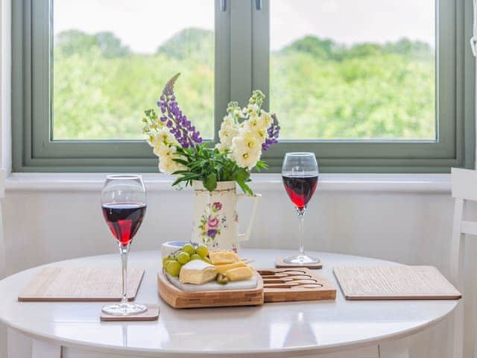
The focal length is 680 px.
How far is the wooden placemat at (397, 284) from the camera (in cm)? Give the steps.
Endpoints: (337, 281), (449, 281)
Physical span: about 22.7 cm
Span in the image = 449 - 337 = 112 px
Distance = focal length * physical span / span in the image = 680 * 22.7 / 112 = 137.8 cm
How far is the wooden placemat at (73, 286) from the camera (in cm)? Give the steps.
Endpoints: (27, 286), (140, 285)
Physical span: about 22.5 cm
Span in the image = sqrt((140 - 27)^2 + (286 - 285)^2) = 113 px
Distance = focal length * physical span / span in the image = 680 * 22.5 / 113 = 135.4 cm
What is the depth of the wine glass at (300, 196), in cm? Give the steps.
Endpoints: (300, 152), (301, 265)
Physical span: about 26.8 cm
Span in the image = sqrt((301 - 300)^2 + (265 - 152)^2) = 113 px
Distance = focal length * physical span / span in the image = 680 * 26.8 / 113 = 161.3 cm
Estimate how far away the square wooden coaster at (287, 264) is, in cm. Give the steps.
Endpoints: (275, 262), (322, 264)
Physical span: about 10.8 cm
Span in the image = sqrt((322 - 275)^2 + (264 - 262)^2) = 47 px
Distance = focal length * physical span / span in the image = 680 * 10.8 / 47 = 156.3 cm
